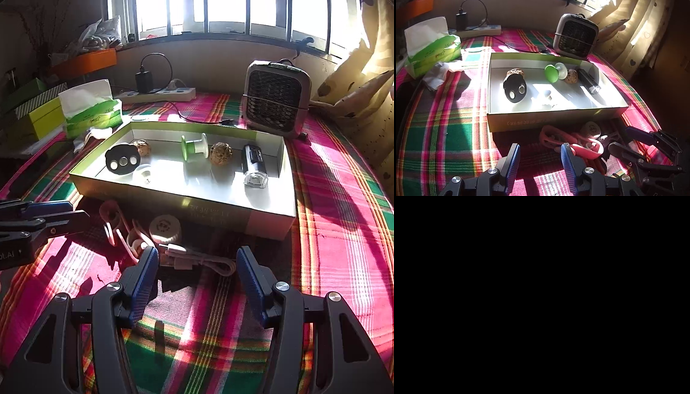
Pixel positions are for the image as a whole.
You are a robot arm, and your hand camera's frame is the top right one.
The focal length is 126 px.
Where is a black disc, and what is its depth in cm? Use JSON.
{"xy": [515, 91], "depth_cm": 16.9}
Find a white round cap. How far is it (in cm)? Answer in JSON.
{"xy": [591, 129], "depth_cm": 16.2}
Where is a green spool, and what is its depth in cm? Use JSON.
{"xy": [553, 73], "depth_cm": 21.6}
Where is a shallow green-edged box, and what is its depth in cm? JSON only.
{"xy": [556, 118], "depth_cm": 15.2}
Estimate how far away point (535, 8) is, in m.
0.442
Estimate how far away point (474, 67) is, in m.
0.215
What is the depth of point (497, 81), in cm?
20.0
